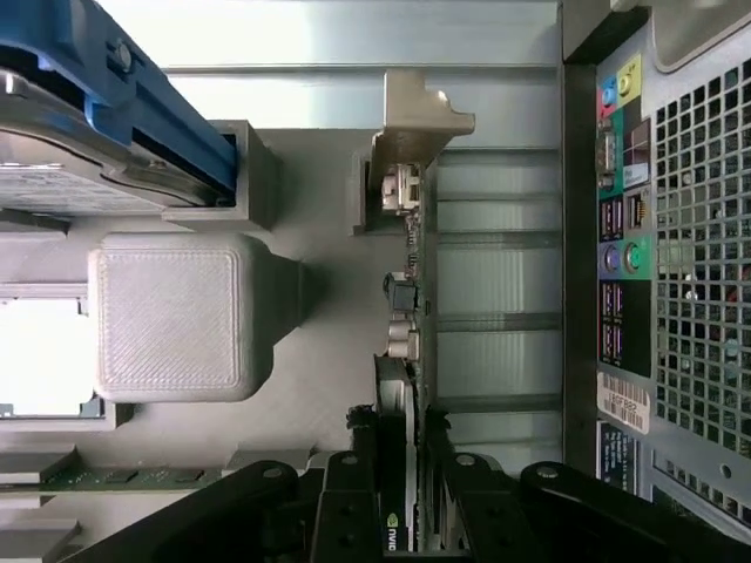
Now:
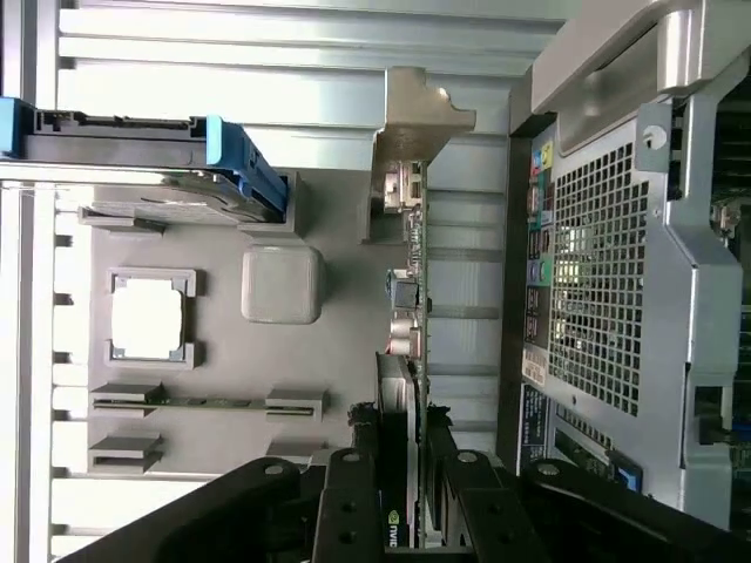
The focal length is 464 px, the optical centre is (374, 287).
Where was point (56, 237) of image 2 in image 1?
out of view
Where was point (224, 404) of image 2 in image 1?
[166, 476]
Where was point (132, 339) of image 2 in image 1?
[22, 389]
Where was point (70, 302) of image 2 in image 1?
out of view
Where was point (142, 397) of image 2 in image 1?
[37, 477]
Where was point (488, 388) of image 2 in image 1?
[546, 427]
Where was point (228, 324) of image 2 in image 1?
hidden
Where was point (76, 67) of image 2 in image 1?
out of view
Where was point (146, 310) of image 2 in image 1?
[40, 346]
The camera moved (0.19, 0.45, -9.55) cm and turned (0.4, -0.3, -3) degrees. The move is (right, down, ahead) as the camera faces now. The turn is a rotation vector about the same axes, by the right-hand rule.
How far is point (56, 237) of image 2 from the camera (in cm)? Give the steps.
Match in image 1: out of view, so can't triangulate
Depth by eye ≈ 31.4 cm
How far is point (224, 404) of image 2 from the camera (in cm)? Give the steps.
Match in image 1: (166, 476)
Lens distortion: small
With the camera's turn undone = (166, 476) rotated by (-0.4, 0.3, 3) degrees = (159, 468)
Disparity in x = 159 − 224 = -65 px
Pixels from centre = 159 − 374 = -215 px
Depth = (focal length × move right − pixels from centre × move ahead) ÷ disparity = (464 × 0.19 − (-215) × (-9.55)) ÷ (-65) = (88.16 − 2053.25) ÷ (-65) = -1965.09 ÷ (-65) = 30.2 cm
